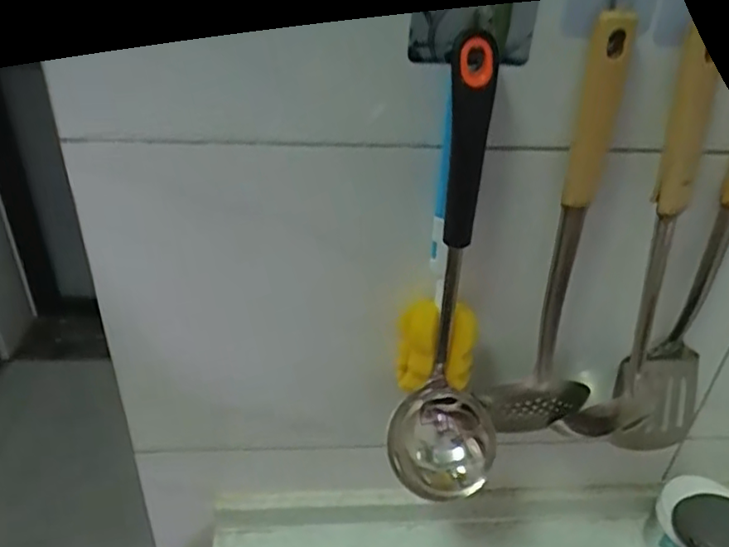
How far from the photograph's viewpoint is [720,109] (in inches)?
16.31

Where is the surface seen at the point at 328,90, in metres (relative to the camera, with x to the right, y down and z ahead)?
(-0.020, -0.101, 0.355)

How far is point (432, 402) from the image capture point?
498 mm

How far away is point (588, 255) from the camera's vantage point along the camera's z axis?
0.467 metres

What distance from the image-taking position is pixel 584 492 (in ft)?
2.143

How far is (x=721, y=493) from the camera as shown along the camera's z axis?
60.6 cm

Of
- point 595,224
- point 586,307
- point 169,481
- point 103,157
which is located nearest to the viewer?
point 103,157

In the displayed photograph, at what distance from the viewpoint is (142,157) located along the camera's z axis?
440 mm

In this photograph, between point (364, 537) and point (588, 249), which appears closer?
point (588, 249)

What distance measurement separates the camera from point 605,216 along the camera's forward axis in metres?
0.453

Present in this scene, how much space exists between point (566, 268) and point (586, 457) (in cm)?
26.6

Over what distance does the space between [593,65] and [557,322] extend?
187 mm

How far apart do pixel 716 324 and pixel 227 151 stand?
1.370ft

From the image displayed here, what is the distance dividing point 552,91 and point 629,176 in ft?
0.273

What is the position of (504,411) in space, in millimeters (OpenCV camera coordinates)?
(112, 110, 510)

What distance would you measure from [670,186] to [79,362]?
176.7 cm

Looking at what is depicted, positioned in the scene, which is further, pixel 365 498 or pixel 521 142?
pixel 365 498

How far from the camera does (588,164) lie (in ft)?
1.364

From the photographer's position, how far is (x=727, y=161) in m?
0.446

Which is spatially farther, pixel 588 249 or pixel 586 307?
pixel 586 307

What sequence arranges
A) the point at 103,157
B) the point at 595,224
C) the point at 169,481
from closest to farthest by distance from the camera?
the point at 103,157 < the point at 595,224 < the point at 169,481

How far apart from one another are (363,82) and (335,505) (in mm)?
425

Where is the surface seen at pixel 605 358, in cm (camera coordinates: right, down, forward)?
(21.0, 7.4, 55.7)
